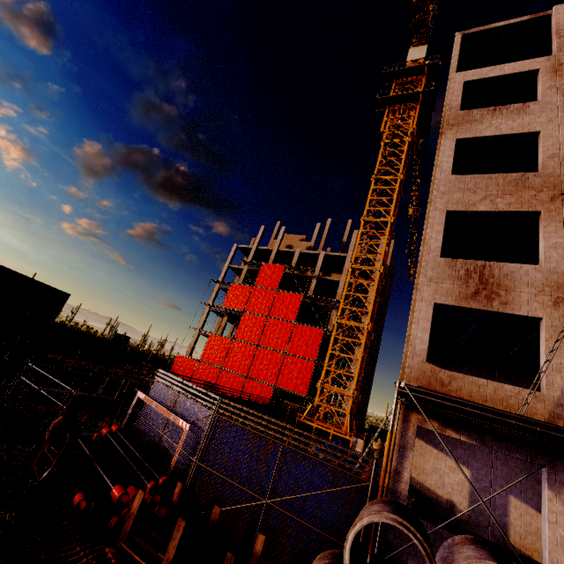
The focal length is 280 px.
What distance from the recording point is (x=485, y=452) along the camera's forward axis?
13.5 m

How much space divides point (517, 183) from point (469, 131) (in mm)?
3533

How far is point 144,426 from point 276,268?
32.6 metres

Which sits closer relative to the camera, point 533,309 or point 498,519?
point 533,309

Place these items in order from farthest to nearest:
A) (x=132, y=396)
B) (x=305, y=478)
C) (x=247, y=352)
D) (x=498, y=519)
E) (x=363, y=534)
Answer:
(x=247, y=352), (x=132, y=396), (x=498, y=519), (x=305, y=478), (x=363, y=534)

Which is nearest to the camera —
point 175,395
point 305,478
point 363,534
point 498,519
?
point 363,534

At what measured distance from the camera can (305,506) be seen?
574 centimetres

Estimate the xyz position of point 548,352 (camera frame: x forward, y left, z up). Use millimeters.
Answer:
(8016, -7577, -1991)

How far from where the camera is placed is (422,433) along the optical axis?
14.7 m

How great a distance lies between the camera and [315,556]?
17.5 feet

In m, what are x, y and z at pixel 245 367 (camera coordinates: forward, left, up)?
(35.50, 4.60, -10.82)

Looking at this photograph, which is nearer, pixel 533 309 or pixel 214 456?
pixel 214 456

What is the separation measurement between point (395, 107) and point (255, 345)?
1302 inches

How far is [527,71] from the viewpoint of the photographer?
1285 cm

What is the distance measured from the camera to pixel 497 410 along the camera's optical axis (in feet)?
17.5

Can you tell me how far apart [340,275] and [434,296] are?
33.9 meters

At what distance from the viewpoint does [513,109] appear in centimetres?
1212

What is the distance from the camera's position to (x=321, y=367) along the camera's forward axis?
34062 mm

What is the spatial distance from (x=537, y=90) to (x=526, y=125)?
4.38m

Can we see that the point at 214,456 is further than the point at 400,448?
No

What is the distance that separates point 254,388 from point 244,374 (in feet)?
7.03

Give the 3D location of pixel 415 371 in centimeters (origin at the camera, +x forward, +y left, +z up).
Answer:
(900, -426, -285)

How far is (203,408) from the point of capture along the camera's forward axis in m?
7.64
